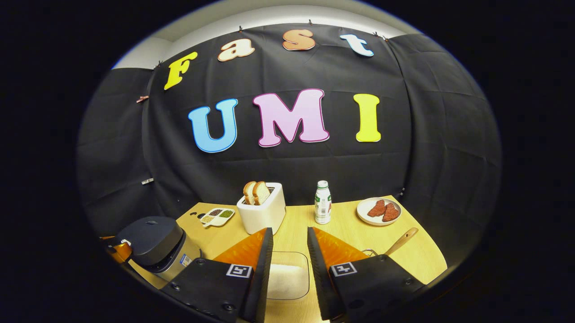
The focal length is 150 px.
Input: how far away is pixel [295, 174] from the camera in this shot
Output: Its depth is about 0.769 meters.
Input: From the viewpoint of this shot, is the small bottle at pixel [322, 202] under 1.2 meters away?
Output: yes
